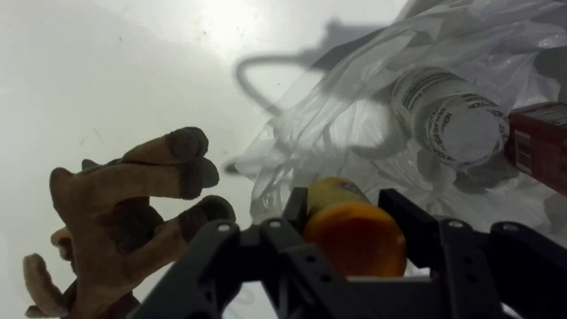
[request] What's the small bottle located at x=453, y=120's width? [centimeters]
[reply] Roughly 4.2 cm.
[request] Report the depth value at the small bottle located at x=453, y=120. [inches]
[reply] Around 6.8 in.
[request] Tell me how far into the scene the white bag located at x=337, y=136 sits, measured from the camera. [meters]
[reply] I'd estimate 0.265 m.
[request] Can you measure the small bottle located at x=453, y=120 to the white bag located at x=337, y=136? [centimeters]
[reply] Roughly 10.4 cm.
